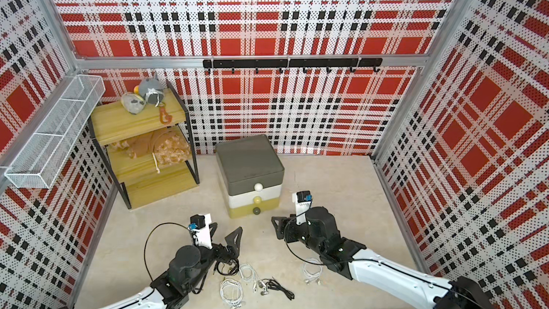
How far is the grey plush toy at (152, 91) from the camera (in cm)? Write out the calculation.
True size ~ 8.9 cm
Endpoints: (145, 79), (160, 103)
Size in pixels = sqrt((160 - 145)**2 + (103 - 79)**2) = 28 px
Focal length ~ 270 px
Depth = focal length * true size / size in pixels = 270 * 8.9 / 28 = 85.8 cm
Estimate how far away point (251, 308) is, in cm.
82.9
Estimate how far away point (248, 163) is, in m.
0.923
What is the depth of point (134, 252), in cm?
95.3
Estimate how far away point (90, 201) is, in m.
1.033
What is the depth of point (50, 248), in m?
0.809
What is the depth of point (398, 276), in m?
0.510
